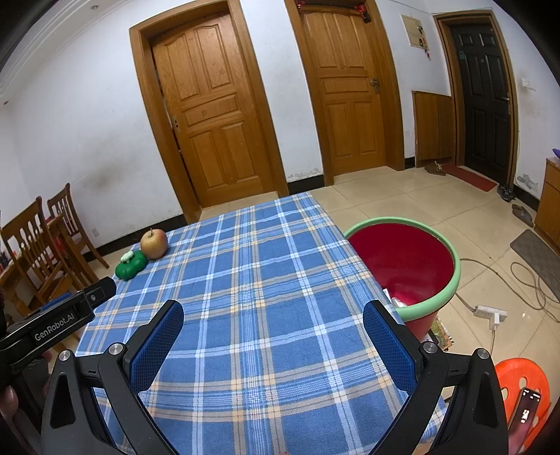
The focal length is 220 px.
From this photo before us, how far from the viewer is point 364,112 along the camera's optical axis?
181.6 cm

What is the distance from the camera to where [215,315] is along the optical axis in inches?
11.30

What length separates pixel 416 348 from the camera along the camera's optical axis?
0.203 feet

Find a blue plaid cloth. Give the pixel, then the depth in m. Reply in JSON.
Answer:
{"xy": [266, 298], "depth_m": 0.297}

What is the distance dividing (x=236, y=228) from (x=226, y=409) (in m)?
0.38

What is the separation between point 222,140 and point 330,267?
1.87 m

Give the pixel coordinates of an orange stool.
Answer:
(522, 382)

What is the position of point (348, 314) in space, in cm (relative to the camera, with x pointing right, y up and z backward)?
(8.9, -9.1, -24.1)

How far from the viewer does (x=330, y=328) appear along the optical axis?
0.763ft

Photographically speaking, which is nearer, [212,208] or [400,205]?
[400,205]

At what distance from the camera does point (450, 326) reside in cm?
61.0

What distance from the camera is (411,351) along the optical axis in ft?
0.20

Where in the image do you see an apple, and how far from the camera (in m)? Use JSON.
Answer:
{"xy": [154, 243], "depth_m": 0.433}

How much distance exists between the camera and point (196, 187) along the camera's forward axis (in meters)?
2.06

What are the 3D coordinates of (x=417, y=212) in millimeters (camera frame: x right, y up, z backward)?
(1029, 198, -1321)

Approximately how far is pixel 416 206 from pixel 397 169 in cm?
85.9

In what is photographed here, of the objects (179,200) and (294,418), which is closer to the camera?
(294,418)

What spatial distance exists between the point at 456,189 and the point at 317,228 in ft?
6.43

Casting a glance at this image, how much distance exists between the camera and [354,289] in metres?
0.27

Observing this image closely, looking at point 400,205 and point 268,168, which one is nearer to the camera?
point 400,205

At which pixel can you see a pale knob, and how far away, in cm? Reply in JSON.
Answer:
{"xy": [127, 256], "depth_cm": 42.1}
